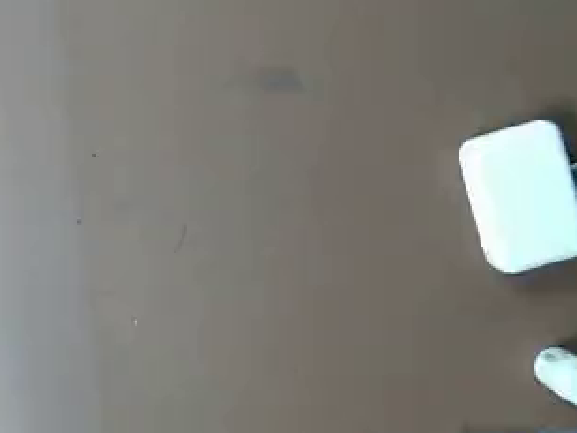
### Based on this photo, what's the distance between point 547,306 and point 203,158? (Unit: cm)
30.3

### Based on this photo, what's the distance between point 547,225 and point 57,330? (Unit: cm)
39.6

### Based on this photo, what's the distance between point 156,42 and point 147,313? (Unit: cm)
22.2

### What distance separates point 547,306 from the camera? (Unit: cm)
61.3

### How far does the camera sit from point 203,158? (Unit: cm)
58.5

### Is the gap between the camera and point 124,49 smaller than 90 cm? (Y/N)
Y.

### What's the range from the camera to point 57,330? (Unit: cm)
58.4

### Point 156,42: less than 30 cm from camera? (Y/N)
N.

